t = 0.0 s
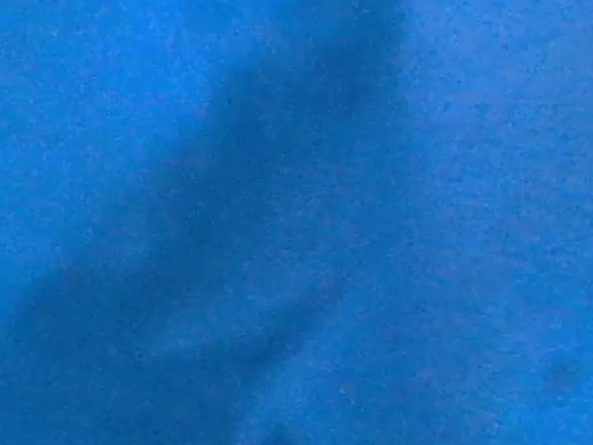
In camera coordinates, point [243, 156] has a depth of 6.3 inches.
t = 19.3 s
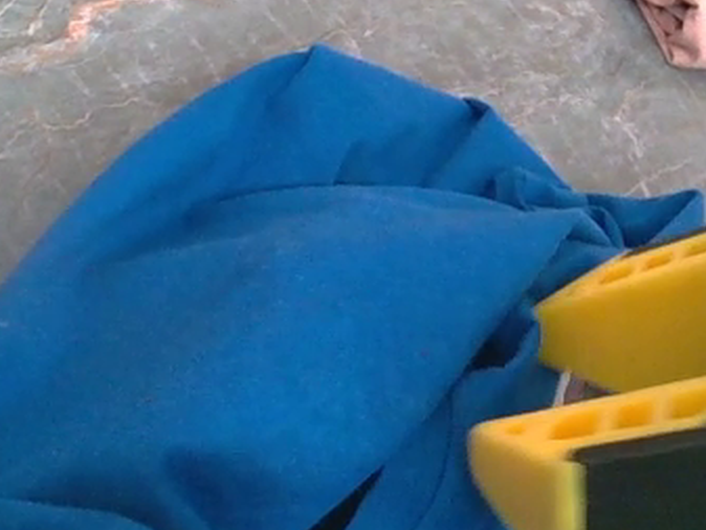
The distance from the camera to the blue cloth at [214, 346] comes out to 7.3 inches.
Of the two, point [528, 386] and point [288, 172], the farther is point [288, 172].
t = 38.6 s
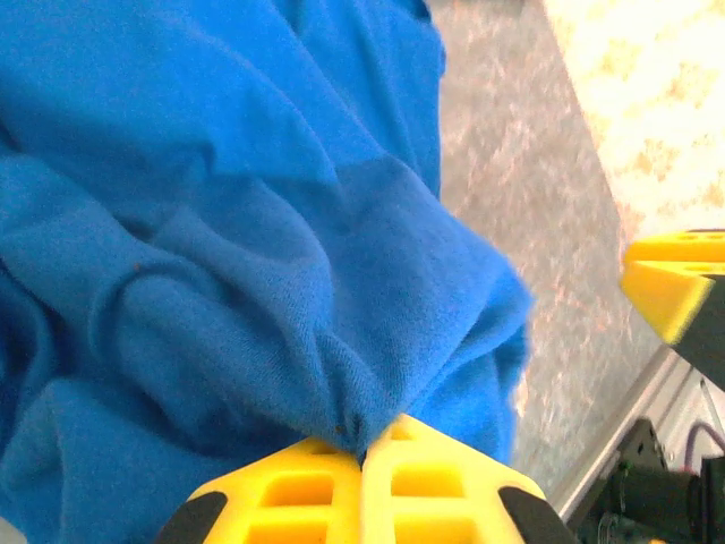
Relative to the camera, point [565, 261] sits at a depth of 18.1 inches.
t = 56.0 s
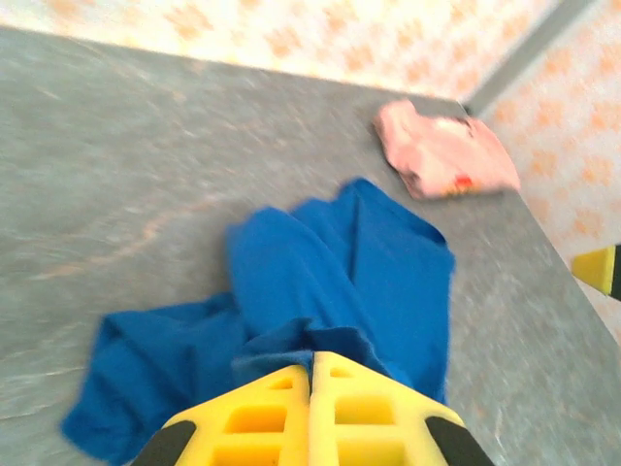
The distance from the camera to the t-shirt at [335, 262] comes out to 14.6 inches.
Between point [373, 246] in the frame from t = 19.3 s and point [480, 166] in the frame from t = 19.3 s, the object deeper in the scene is point [480, 166] in the frame from t = 19.3 s.
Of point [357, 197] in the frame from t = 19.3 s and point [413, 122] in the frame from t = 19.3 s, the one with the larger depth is point [413, 122] in the frame from t = 19.3 s.
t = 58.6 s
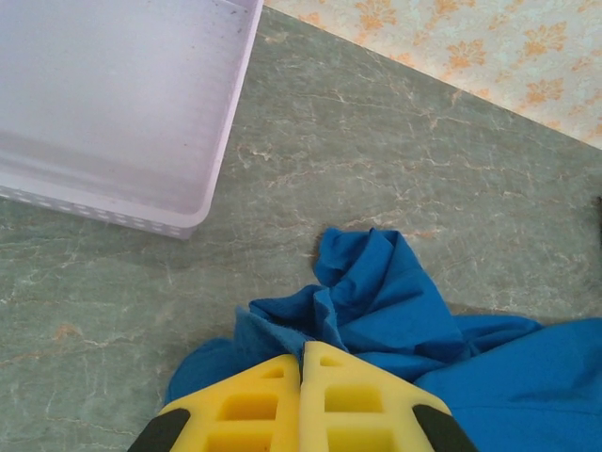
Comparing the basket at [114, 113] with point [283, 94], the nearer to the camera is the basket at [114, 113].
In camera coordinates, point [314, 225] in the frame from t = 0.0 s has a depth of 6.3 inches.
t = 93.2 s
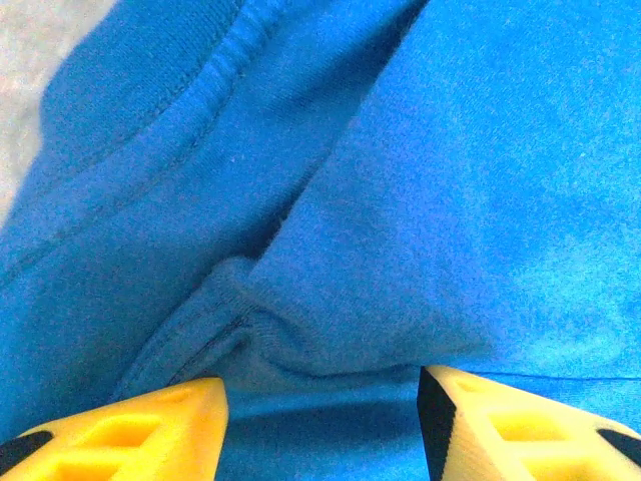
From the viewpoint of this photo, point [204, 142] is 3.0 inches away.
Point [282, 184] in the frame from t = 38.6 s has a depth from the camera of 7.9 inches.
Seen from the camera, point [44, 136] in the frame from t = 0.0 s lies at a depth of 6.0 inches.
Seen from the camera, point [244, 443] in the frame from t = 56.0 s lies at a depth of 2.3 inches.
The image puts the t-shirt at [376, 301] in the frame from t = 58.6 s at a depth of 13.6 inches.
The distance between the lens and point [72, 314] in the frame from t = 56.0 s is 11.9 inches.
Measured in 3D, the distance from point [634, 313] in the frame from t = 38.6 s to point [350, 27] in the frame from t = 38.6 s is 18.6 inches.
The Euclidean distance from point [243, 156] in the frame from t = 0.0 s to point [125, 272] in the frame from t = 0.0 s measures 1.3 inches.
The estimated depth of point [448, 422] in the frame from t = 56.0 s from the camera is 2.4 inches.
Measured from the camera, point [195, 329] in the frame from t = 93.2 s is 3.2 inches away.
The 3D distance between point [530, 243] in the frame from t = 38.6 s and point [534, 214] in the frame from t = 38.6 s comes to 1.3 inches.
